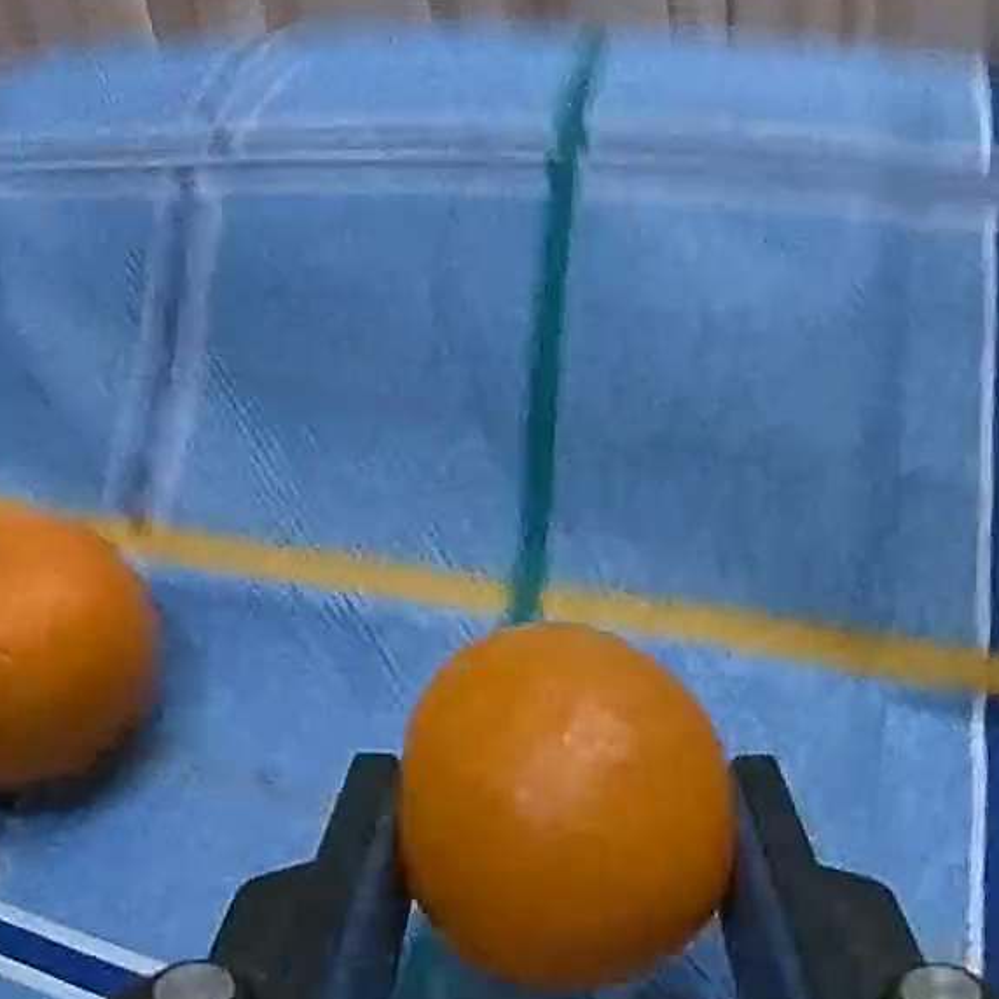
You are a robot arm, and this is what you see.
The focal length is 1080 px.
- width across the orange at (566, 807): 3.3 centimeters
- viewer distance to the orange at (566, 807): 9.7 centimeters
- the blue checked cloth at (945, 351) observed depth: 16.5 centimeters
